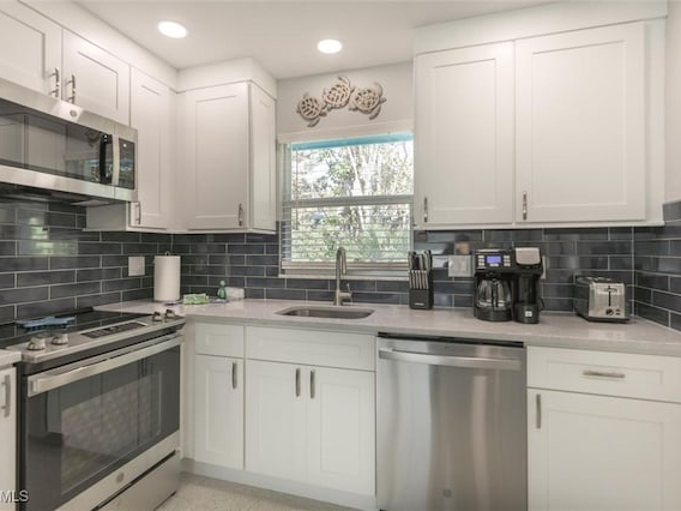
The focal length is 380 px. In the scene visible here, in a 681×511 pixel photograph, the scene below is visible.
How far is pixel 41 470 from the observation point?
4.48ft

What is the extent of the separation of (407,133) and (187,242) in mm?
1810

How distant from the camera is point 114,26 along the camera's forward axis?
206 cm

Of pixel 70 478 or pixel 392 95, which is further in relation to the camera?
pixel 392 95

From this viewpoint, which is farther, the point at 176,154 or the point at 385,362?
the point at 176,154

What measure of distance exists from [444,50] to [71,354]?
2266 mm

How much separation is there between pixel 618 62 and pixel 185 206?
99.6 inches

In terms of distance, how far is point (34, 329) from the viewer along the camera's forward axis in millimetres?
1738

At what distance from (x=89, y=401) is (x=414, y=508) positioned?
59.5 inches

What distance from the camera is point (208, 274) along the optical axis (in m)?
2.88

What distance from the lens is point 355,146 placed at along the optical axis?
8.63 ft

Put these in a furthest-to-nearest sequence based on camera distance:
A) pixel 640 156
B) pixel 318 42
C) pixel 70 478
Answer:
pixel 318 42 > pixel 640 156 > pixel 70 478

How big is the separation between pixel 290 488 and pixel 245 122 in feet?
7.04

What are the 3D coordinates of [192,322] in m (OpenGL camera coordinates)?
(-0.84, -0.38, -2.15)

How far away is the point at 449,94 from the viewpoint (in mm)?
2053

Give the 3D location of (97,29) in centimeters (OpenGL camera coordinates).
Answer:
(-127, 118, -196)

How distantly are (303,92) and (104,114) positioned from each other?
127 centimetres

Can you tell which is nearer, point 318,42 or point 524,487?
point 524,487

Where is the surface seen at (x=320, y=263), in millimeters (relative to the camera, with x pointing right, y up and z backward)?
(-141, -55, -2690)

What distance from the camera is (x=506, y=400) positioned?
5.45 ft

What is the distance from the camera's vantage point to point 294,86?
2.72 meters

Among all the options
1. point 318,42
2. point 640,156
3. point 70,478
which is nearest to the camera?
point 70,478

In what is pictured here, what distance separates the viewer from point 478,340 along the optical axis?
5.65 feet
